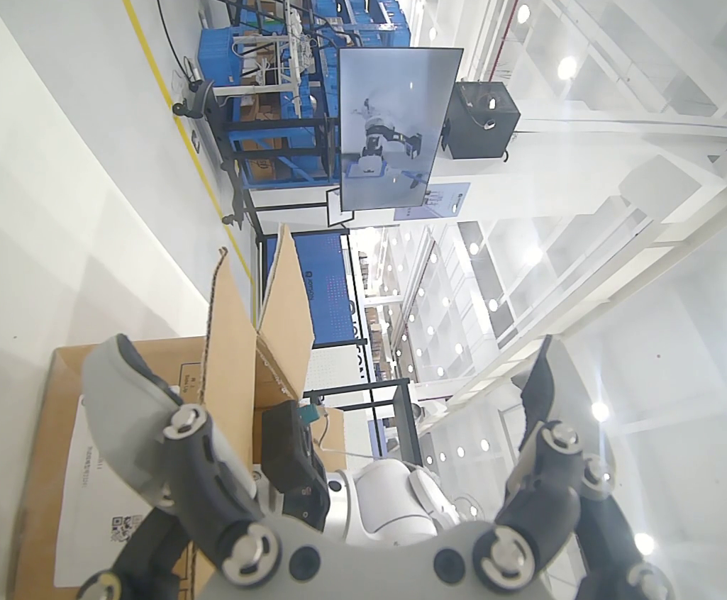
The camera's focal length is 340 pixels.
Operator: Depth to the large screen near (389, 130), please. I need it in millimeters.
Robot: 2759 millimeters
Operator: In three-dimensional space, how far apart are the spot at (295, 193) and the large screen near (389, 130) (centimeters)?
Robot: 134.5 centimeters
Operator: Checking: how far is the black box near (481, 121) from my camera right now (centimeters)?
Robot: 337.9 centimeters
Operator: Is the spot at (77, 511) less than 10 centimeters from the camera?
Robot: No
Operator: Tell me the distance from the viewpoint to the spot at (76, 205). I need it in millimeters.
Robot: 310 millimeters
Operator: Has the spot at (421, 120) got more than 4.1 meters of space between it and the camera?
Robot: No
